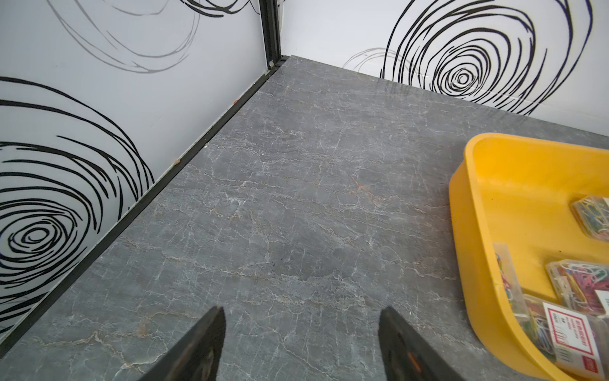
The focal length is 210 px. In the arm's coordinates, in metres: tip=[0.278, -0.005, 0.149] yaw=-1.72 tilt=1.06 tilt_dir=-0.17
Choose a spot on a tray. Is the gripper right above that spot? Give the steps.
Tray: at (519, 179)
Where the gripper would land: (297, 332)
Gap right in the picture ≈ 0.299 m
Gap up in the picture ≈ 0.165 m
Picture right, in the arm's axes = (cos(yaw), sin(yaw)) = (cos(-1.72), sin(-1.72)) = (-0.149, -0.989)
Picture up, in the arm's axes = (-sin(yaw), cos(yaw)) = (0.989, -0.149)
Move = gap right × picture right + gap up × picture up = 0.299 × (-0.149, -0.989) + 0.165 × (0.989, -0.149) = (0.119, -0.320) m
New position = tip + move = (0.278, -0.005) + (0.119, -0.320) = (0.397, -0.325) m
Length of the move = √(0.119² + (-0.320)²) = 0.341 m
Lined up (within 0.02 m)? 0.341 ≥ 0.02, so no
